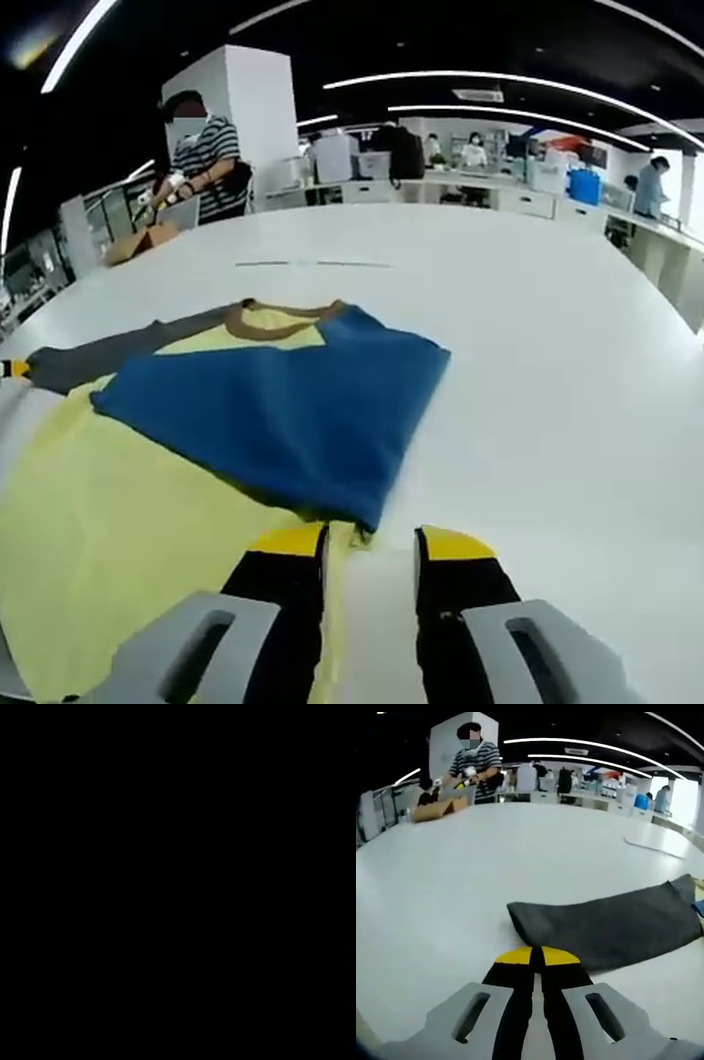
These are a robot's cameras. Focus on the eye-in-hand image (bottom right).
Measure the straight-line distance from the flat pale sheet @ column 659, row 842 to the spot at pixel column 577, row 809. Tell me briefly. About 0.511 m.
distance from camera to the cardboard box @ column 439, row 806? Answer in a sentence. That's 0.687 m.
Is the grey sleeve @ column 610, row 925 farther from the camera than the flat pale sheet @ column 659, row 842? No.
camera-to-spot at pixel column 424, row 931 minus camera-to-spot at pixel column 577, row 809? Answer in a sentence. That's about -0.622 m.
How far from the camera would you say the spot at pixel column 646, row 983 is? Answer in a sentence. It's roughly 0.107 m from the lens.
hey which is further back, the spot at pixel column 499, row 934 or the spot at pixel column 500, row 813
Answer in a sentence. The spot at pixel column 500, row 813 is the farther one.
